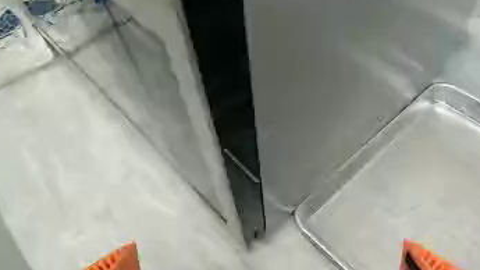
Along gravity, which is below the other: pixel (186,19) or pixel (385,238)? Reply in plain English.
Pixel (385,238) is lower.
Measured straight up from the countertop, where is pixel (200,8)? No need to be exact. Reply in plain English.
Its height is 30 centimetres.
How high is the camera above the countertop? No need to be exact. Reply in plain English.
The camera is at 38 centimetres.
